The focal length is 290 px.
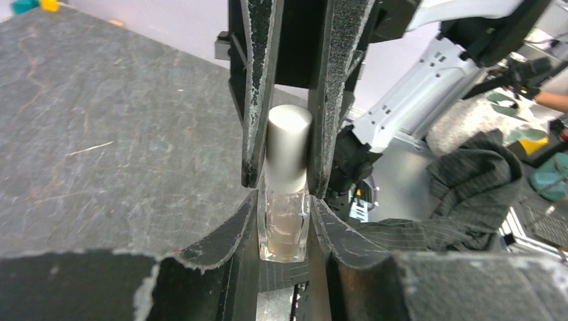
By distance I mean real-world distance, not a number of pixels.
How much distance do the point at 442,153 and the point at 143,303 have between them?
867 millimetres

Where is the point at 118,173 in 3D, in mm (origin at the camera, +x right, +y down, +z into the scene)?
(-279, 20, 472)

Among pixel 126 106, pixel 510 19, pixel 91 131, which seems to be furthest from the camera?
pixel 126 106

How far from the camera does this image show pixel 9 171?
16.39 inches

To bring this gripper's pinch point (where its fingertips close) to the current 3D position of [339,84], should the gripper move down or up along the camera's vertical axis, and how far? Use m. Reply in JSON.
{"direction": "up", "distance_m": 0.044}

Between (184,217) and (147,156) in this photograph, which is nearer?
(184,217)

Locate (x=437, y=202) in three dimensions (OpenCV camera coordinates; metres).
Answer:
(0.365, 0.101, 0.706)

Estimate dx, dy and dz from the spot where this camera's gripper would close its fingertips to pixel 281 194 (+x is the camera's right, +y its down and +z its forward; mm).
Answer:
(-1, -6, -41)

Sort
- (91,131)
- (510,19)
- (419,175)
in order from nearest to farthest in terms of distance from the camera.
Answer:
(510,19) → (91,131) → (419,175)

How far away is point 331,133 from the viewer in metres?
0.092

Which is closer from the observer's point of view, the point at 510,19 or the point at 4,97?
the point at 510,19

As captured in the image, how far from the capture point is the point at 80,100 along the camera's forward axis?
536 millimetres

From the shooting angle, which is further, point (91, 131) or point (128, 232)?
point (91, 131)

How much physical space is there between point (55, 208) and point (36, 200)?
0.091 ft

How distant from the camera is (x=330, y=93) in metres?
0.093

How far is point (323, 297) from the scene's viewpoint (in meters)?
0.085

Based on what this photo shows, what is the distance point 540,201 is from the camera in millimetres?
2337

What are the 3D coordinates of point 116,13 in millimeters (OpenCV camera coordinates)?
(-445, -383, 739)

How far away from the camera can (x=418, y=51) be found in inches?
27.13

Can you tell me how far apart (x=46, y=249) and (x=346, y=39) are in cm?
46.0

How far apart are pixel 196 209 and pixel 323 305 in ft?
1.413

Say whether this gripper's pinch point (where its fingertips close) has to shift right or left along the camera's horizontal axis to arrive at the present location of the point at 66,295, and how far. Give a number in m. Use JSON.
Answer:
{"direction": "left", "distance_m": 0.022}

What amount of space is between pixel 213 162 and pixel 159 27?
44.8 centimetres

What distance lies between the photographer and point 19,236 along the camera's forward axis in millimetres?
371

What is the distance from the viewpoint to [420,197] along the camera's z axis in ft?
2.276

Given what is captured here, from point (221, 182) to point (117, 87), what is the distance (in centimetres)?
29.9

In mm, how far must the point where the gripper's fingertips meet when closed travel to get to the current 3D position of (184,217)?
363
